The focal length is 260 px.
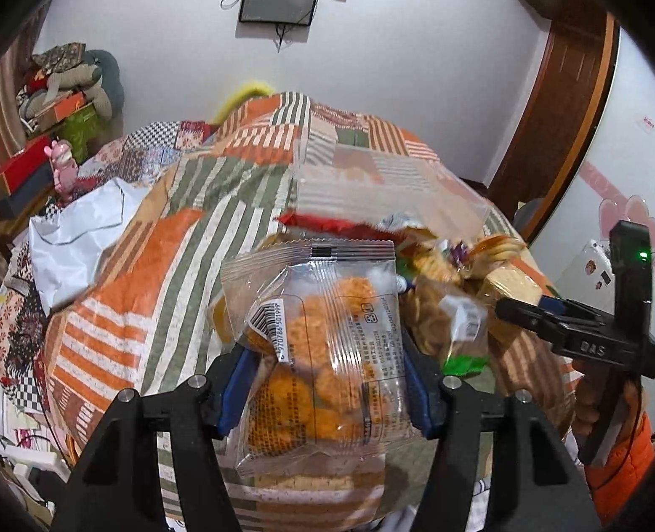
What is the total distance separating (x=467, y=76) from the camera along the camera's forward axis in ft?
4.22

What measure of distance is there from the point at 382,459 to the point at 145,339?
20.3 centimetres

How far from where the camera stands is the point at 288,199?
34.3cm

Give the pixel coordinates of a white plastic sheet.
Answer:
[81, 229]

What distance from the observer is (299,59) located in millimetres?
1126

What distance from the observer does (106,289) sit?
19.8 centimetres

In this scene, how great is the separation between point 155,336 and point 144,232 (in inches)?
7.94

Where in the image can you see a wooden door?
(557, 118)

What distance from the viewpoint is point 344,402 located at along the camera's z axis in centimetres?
8.1

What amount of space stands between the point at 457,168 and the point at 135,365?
94.02 inches

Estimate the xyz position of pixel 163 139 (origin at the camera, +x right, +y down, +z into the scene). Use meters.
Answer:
(-0.609, -0.471, 0.733)

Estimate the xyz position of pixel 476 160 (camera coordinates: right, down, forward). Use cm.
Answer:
(132.8, -93.6, 188.9)

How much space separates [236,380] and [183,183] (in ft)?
1.21

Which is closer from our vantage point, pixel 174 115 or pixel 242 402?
pixel 242 402

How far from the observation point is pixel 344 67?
47.44 inches

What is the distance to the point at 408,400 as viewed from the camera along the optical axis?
80 millimetres

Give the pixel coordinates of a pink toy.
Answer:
(62, 161)

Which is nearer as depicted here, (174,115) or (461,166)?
(174,115)

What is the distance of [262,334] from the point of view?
0.09 metres

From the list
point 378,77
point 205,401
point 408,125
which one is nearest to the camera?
point 205,401
